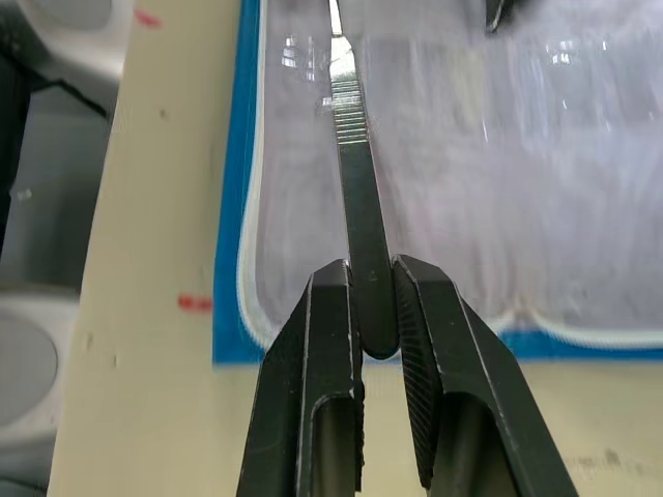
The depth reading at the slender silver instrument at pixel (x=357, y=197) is 11cm.
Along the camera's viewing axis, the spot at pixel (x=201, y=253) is 12cm out.
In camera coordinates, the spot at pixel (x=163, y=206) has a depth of 12cm.
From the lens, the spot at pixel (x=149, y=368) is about 11cm away.
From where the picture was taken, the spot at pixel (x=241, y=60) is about 13cm away.
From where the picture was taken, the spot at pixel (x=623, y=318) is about 12cm away.
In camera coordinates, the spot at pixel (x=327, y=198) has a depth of 12cm.
